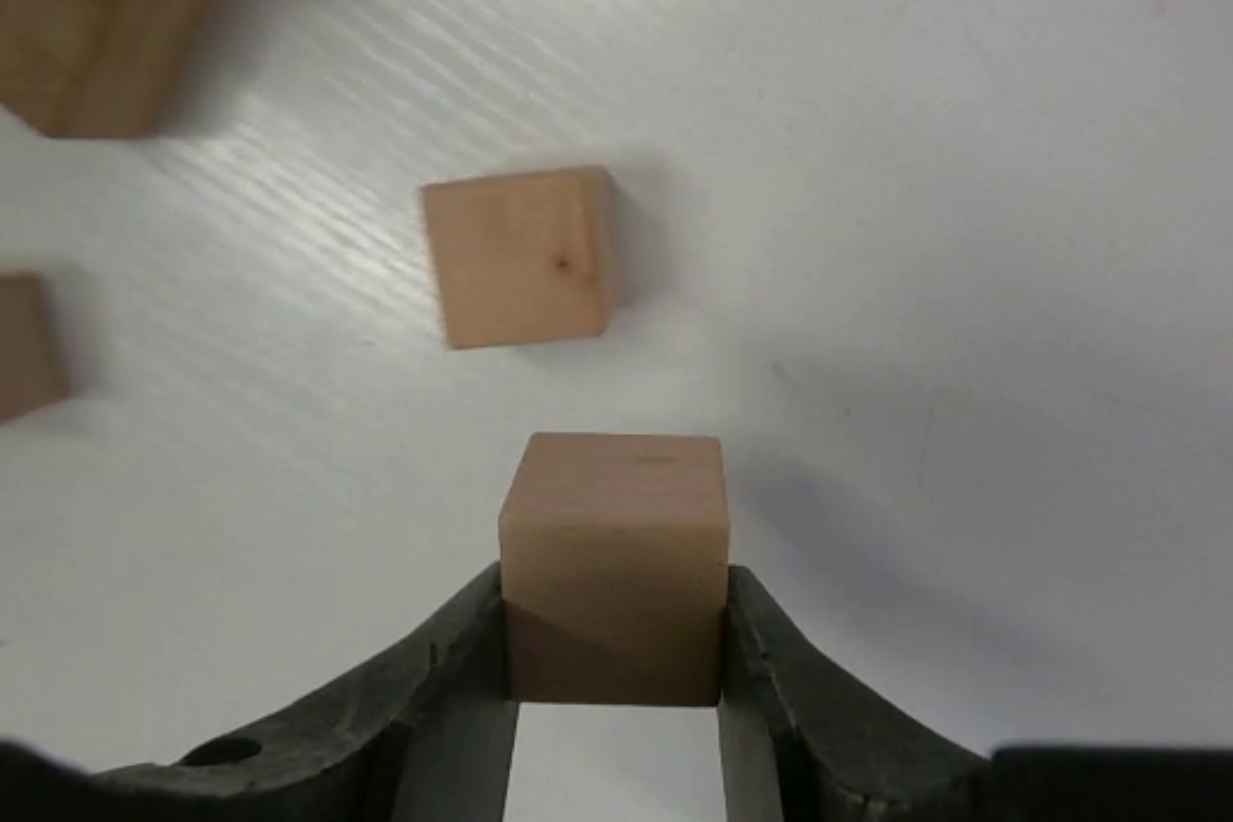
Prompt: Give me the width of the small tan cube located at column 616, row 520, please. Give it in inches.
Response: 1.2

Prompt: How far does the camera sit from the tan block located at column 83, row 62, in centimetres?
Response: 16.0

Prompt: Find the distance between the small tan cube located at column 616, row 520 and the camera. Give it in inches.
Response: 4.8

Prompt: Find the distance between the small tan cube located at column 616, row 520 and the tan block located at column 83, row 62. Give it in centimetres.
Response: 13.0

